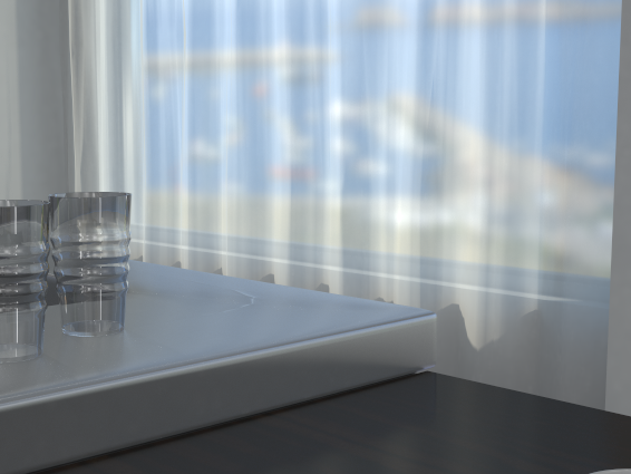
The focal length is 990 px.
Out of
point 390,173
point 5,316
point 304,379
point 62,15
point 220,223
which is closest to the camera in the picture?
point 5,316

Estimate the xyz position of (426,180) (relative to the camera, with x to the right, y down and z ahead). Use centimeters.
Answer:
(40, -20, 361)

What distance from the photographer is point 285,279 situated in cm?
413

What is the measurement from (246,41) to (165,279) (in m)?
3.21

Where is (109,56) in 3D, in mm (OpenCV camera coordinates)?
(-1034, -909, 4913)

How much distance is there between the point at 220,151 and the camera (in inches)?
176

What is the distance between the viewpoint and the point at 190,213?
4.54 metres

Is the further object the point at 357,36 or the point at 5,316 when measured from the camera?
the point at 357,36

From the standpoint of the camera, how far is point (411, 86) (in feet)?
11.8

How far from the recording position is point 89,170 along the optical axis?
517 cm

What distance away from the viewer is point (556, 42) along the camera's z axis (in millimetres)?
3227

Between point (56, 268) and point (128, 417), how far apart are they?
18 centimetres

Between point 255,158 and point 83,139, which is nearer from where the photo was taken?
point 255,158

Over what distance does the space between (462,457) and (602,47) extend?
265cm

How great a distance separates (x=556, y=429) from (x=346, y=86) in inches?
123

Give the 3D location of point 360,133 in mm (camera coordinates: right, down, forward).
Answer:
(169, -395, 3812)

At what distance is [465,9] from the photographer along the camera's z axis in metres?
3.50

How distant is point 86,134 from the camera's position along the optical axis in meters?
5.15

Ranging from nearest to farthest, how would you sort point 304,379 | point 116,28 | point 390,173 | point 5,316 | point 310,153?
1. point 5,316
2. point 304,379
3. point 390,173
4. point 310,153
5. point 116,28

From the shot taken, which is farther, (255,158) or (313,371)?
(255,158)

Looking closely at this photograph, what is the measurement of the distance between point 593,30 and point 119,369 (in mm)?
2705

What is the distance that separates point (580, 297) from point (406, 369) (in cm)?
241

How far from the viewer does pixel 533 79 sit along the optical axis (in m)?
3.34
